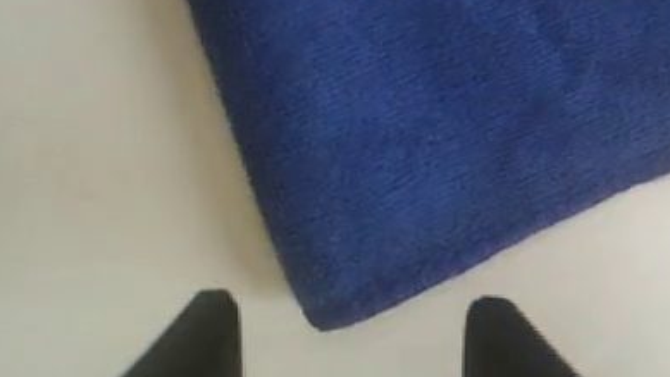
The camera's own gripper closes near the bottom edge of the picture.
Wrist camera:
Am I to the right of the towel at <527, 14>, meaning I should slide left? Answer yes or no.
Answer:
no
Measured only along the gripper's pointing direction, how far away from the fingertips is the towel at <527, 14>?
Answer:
6.2 centimeters
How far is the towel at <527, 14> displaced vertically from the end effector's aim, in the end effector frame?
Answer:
up 3.6 centimeters
